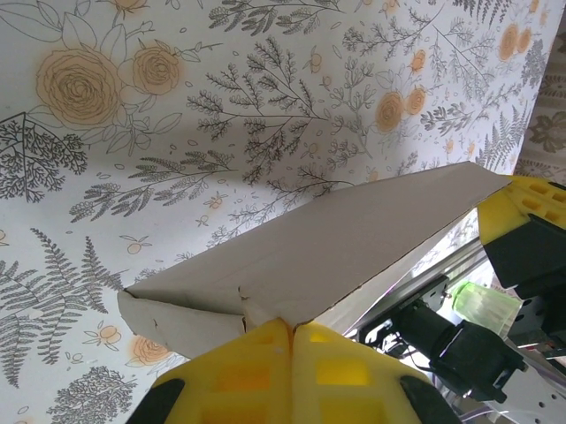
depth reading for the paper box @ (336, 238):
6 inches
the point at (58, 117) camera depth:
7 inches
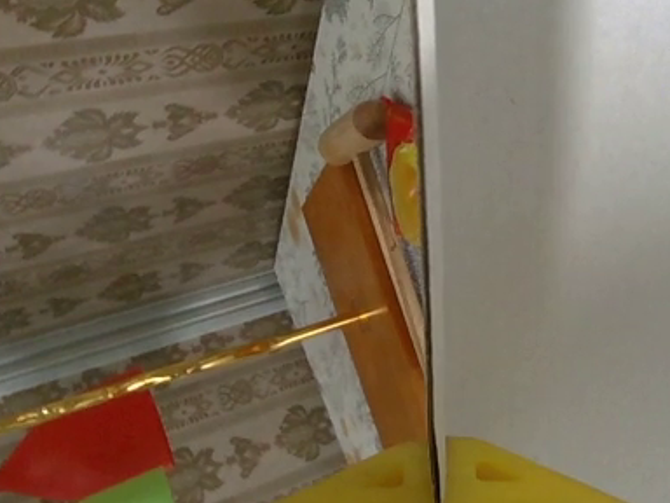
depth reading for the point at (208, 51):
20 inches
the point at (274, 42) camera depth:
20 inches
